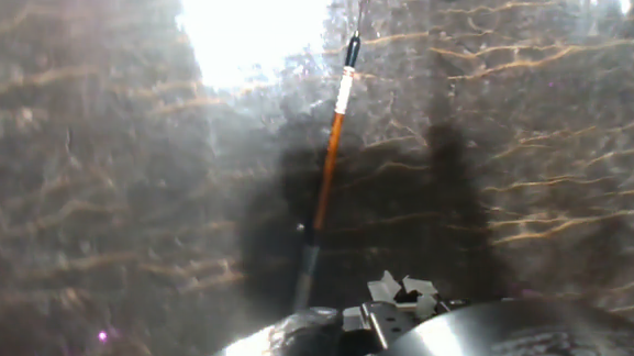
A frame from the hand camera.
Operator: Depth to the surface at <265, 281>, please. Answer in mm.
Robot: 427 millimetres
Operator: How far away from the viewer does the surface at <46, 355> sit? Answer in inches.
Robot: 16.7 inches
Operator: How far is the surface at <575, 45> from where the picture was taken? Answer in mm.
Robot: 409 millimetres
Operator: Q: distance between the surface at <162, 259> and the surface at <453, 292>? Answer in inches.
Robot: 10.0 inches
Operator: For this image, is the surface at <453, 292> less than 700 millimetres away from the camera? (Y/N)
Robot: Y
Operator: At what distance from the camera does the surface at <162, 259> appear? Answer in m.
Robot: 0.416 metres
